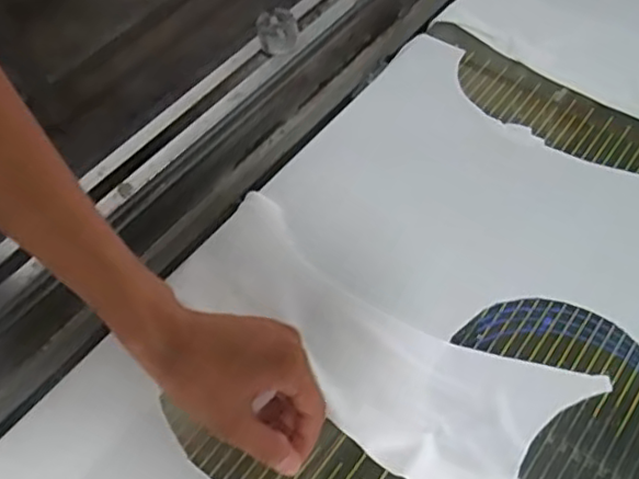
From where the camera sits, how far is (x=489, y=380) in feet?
1.62

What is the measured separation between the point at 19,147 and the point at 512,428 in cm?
37.1

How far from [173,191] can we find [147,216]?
0.03 m

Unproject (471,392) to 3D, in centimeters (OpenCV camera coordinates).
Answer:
(11.4, 11.5, 49.1)

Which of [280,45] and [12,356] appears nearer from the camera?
[12,356]

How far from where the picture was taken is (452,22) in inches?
28.02

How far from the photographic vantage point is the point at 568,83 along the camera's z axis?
0.66 meters

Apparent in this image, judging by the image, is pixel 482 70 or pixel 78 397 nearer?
pixel 78 397

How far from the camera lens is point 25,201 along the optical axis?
1.327ft

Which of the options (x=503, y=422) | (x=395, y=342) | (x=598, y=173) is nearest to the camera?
(x=503, y=422)

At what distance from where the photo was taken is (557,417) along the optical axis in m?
0.48

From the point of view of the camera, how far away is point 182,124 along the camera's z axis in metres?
0.64

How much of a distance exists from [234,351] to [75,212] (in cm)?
12.6

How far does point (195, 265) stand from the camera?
576 mm

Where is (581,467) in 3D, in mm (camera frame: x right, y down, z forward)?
(187, 163, 462)

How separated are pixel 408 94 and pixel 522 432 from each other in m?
0.35

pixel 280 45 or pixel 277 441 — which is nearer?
pixel 277 441

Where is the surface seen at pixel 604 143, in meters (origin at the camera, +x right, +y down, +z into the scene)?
(0.276, -0.093, 0.619)

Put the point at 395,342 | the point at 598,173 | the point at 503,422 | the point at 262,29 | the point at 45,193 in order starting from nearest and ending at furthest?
1. the point at 45,193
2. the point at 503,422
3. the point at 395,342
4. the point at 598,173
5. the point at 262,29

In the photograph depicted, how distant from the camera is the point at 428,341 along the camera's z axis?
1.707ft

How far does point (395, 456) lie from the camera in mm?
473

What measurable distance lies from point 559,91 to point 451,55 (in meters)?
0.12

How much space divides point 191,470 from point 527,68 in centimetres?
49.3
